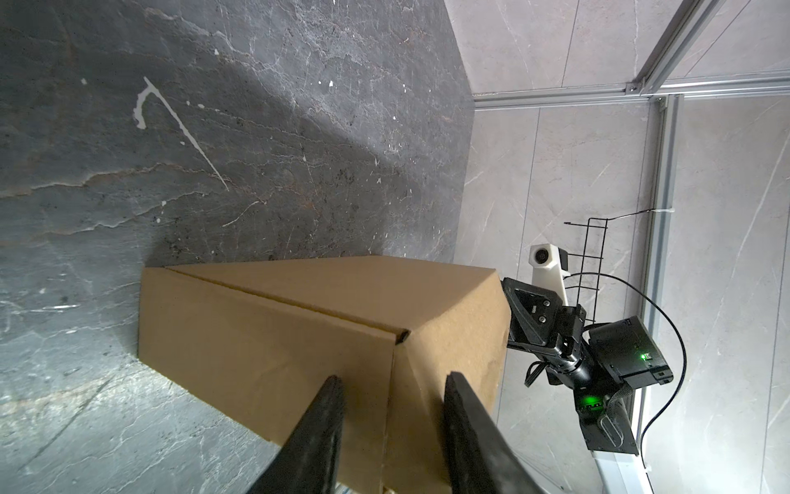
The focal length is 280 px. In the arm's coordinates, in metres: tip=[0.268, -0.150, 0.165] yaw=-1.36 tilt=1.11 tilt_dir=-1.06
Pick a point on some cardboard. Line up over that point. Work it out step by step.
Cardboard: pixel (251, 330)
Where the gripper would land: (154, 302)
Gap right in the picture ~ -0.007 m (as if seen from straight overhead; perspective puts the point's pixel right of the landing spot)
Gap up in the picture ~ 0.011 m (as if seen from straight overhead; perspective puts the point's pixel below the landing spot)
Picture right, in the arm's axes = (cos(yaw), sin(yaw)) = (cos(-1.36), sin(-1.36)) = (0.209, -0.978)
Picture up, in the arm's axes = (-sin(yaw), cos(yaw)) = (0.978, 0.209)
Move = gap right * picture right + gap up * picture up = -0.007 * (0.209, -0.978) + 0.011 * (0.978, 0.209) = (0.009, 0.009) m
New position = tip + move = (0.268, -0.150) + (0.009, 0.009) = (0.277, -0.141) m
Distance to move = sqrt(0.009**2 + 0.009**2) = 0.013 m
Lined up already (within 0.02 m)? 0.013 < 0.02, so yes
